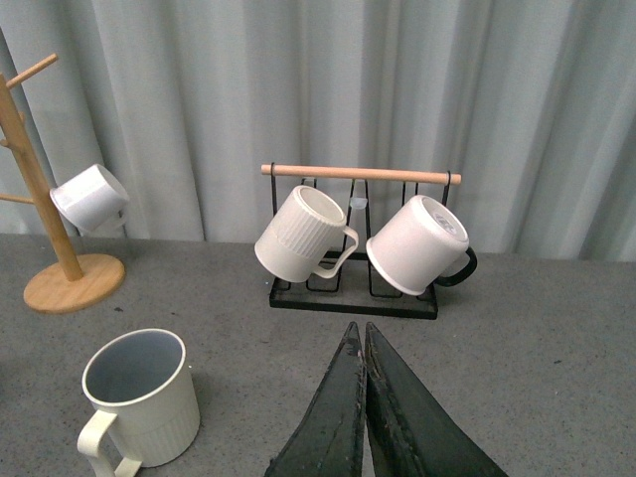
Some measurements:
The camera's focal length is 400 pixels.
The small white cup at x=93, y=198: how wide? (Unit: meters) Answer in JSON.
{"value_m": 0.081}
